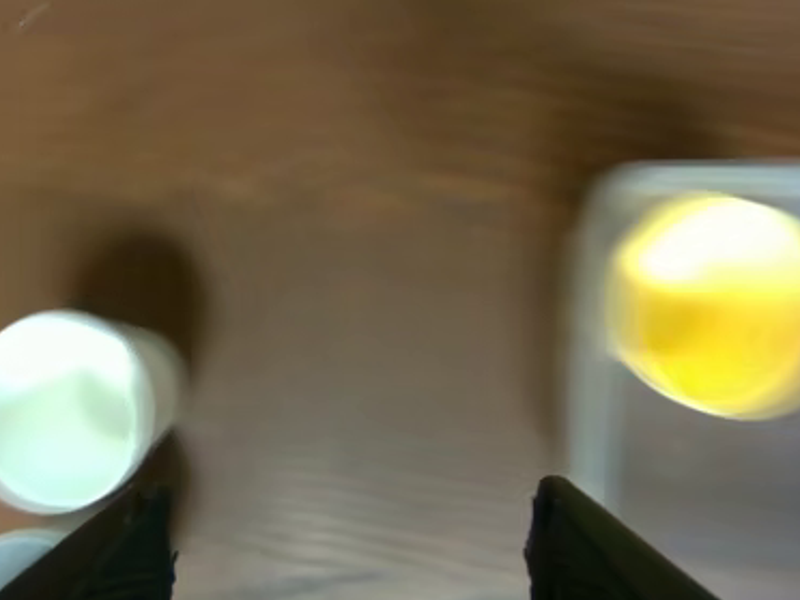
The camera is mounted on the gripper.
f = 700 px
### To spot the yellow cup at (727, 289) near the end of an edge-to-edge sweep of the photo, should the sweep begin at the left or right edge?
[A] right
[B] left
[B] left

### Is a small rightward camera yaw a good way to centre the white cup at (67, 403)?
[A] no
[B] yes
[A] no

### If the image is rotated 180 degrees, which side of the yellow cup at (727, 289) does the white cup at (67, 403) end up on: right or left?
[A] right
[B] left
[A] right

